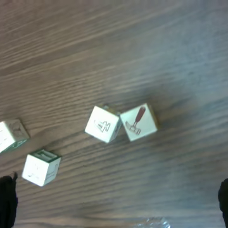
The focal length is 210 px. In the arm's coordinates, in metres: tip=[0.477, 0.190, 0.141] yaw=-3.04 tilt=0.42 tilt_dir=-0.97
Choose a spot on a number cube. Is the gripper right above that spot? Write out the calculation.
Number cube: pixel (104, 123)
Going straight down, the gripper lands at: (149, 136)
Error right in the picture ≈ -0.046 m
Error up in the picture ≈ 0.017 m
Picture right, in the arm's axes = (cos(yaw), sin(yaw)) = (cos(-3.04), sin(-3.04)) = (-0.995, -0.101)
Picture up, in the arm's axes = (-sin(yaw), cos(yaw)) = (0.101, -0.995)
Move = error right × picture right + error up × picture up = -0.046 × (-0.995, -0.101) + 0.017 × (0.101, -0.995) = (0.047, -0.012) m
New position = tip + move = (0.477, 0.190) + (0.047, -0.012) = (0.524, 0.178) m
Distance to move = √(0.047² + (-0.012)²) = 0.049 m
Lined up (within 0.02 m)? 0.049 ≥ 0.02, so no
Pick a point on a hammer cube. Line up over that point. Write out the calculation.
Hammer cube: pixel (138, 120)
Going straight down, the gripper lands at: (149, 136)
Error right in the picture ≈ -0.009 m
Error up in the picture ≈ 0.021 m
Picture right, in the arm's axes = (cos(yaw), sin(yaw)) = (cos(-3.04), sin(-3.04)) = (-0.995, -0.101)
Picture up, in the arm's axes = (-sin(yaw), cos(yaw)) = (0.101, -0.995)
Move = error right × picture right + error up × picture up = -0.009 × (-0.995, -0.101) + 0.021 × (0.101, -0.995) = (0.011, -0.020) m
New position = tip + move = (0.477, 0.190) + (0.011, -0.020) = (0.488, 0.170) m
Distance to move = √(0.011² + (-0.020)²) = 0.023 m
Already lined up (within 0.02 m)? 0.023 ≥ 0.02, so no
